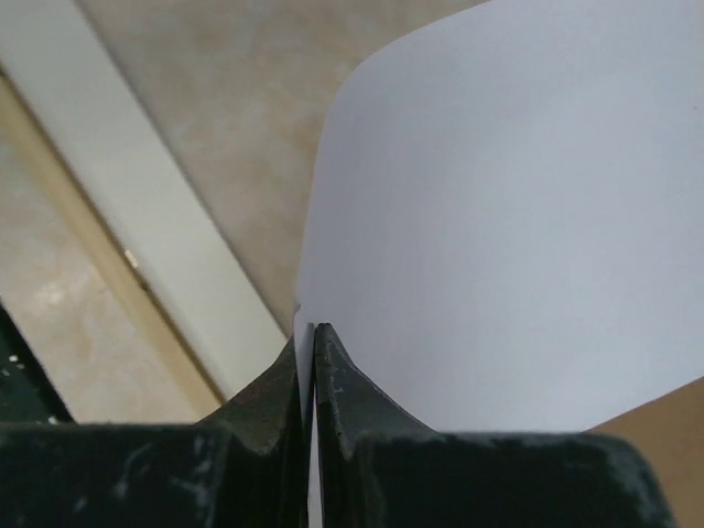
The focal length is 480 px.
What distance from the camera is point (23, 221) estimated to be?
10.07 inches

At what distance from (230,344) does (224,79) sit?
0.514ft

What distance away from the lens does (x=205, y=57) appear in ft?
0.875

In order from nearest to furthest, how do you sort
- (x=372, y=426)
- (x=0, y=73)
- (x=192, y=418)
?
(x=372, y=426), (x=0, y=73), (x=192, y=418)

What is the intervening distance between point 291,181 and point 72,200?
0.404ft

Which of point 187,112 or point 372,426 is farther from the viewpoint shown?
point 187,112

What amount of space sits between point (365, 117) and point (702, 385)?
0.328 metres

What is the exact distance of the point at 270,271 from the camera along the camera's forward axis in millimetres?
291

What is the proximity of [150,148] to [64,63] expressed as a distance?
0.204 ft

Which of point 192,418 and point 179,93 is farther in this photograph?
point 192,418

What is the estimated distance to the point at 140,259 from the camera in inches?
10.72

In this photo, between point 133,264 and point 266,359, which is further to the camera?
point 266,359

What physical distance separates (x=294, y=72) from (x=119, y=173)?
117 millimetres

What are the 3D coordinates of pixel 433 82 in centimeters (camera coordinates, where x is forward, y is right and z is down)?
(29.4, 4.9, -11.1)

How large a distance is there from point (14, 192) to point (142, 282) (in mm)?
84

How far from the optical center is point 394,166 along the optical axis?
29.4 centimetres

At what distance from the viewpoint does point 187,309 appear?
0.925 feet

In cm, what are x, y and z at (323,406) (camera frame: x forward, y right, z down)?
(8.7, -0.5, 2.6)

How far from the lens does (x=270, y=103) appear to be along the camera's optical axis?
0.912 ft

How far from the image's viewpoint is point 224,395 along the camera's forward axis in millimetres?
292

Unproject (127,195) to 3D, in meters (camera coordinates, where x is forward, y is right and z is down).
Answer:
(0.266, -0.129, -0.039)

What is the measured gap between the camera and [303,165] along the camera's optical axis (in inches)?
11.29

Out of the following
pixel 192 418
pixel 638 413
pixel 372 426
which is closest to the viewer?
pixel 372 426
